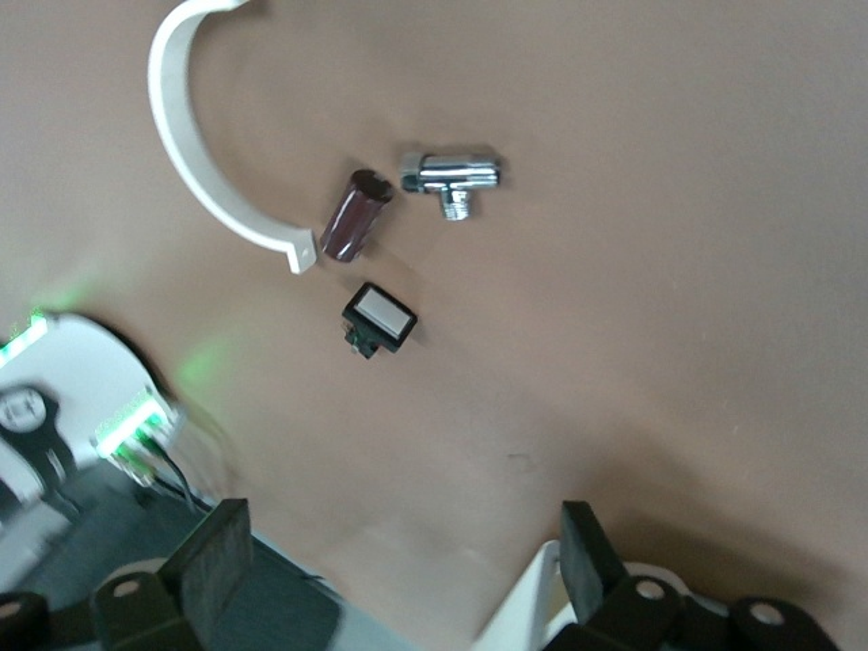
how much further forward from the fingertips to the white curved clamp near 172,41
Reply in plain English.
Around 0.176 m to go.
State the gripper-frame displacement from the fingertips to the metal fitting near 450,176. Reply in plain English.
About 0.017 m to the right, 0.139 m up and 0.156 m forward.
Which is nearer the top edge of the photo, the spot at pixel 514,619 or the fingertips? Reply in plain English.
The fingertips are nearer the top of the photo than the spot at pixel 514,619.
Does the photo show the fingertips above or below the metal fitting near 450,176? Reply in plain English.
The fingertips appear below the metal fitting near 450,176 in the photo.
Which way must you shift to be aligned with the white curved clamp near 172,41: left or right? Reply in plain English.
Pretty sure it's left.
